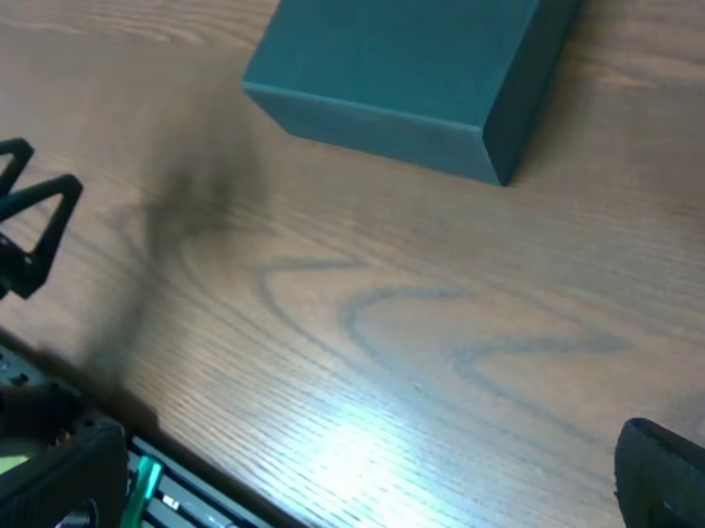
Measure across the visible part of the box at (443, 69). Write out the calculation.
True size ~ 21.3 cm
Endpoints: (268, 27), (543, 93)
Size in pixels = sqrt((543 - 268)**2 + (93 - 27)**2) = 283 px
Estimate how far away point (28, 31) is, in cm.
71.7
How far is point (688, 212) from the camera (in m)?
0.320
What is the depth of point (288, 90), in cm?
36.2
